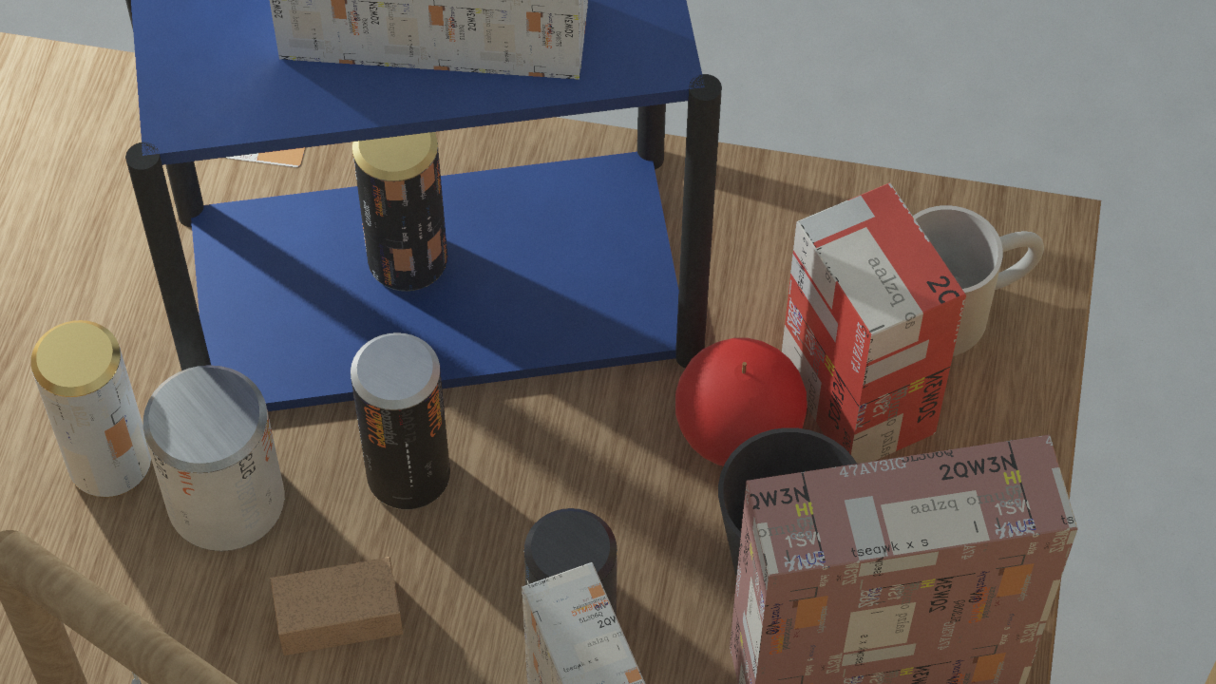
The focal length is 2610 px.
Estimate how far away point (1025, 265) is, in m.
1.705
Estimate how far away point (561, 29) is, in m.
1.423
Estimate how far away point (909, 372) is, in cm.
158.3
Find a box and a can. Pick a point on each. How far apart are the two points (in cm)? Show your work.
Box: at (871, 324), depth ≈ 152.2 cm
Can: at (402, 209), depth ≈ 163.3 cm
Difference across the image ≈ 29.2 cm
Depth difference = 163.3 - 152.2 = 11.1 cm
Distance = sqrt(difference across the image^2 + depth difference^2) = sqrt(29.2^2 + 11.1^2) = 31.2 cm
